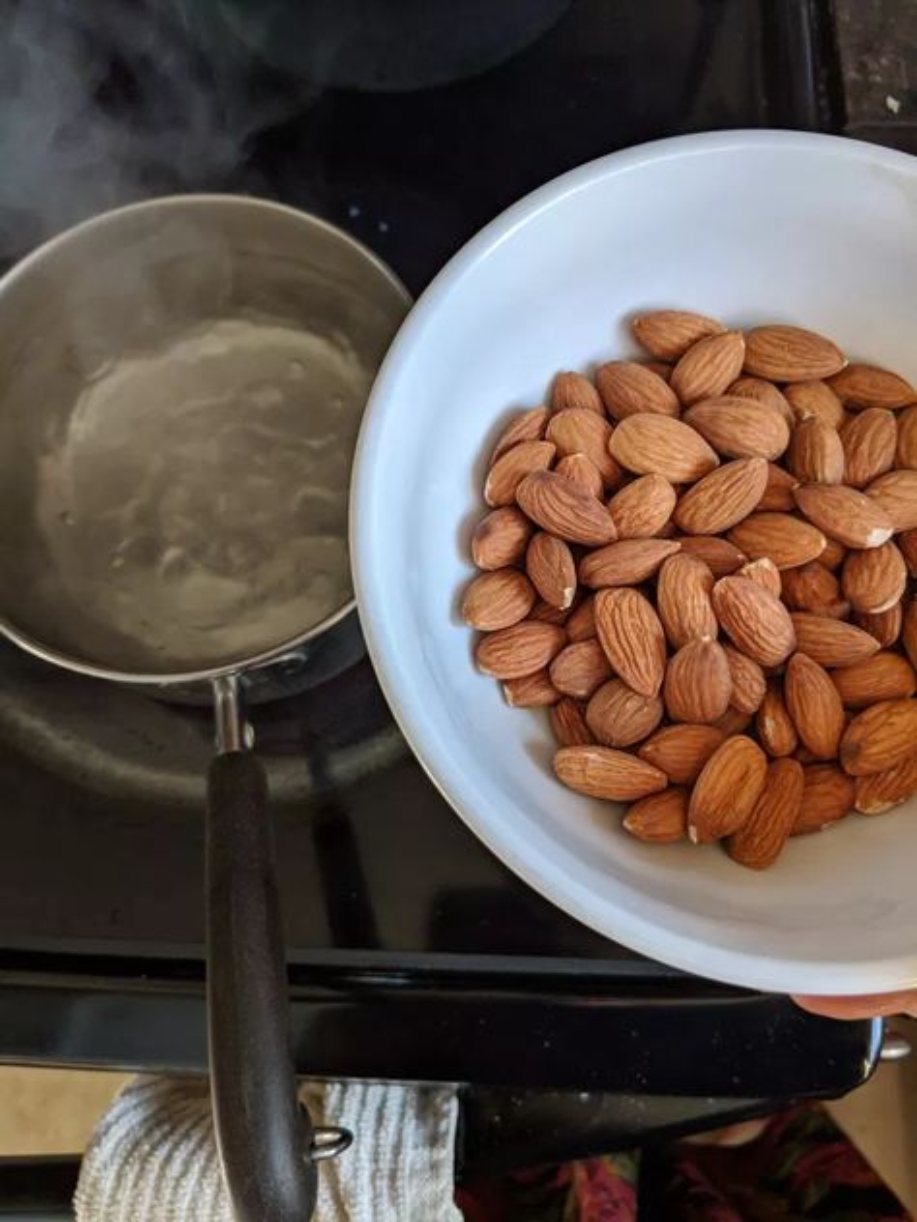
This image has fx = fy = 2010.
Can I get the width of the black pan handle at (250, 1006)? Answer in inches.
~0.9 inches

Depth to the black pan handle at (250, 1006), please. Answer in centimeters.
~62.0 centimeters

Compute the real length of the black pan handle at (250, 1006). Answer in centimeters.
~14.5 centimeters

